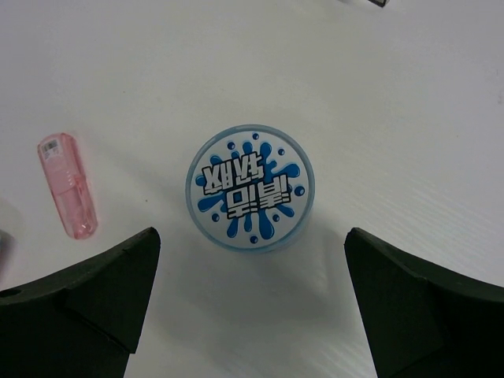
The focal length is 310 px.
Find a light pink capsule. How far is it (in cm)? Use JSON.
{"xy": [68, 185], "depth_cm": 22.9}
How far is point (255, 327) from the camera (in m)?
0.202
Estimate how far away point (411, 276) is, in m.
0.089
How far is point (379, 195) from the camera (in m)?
0.207
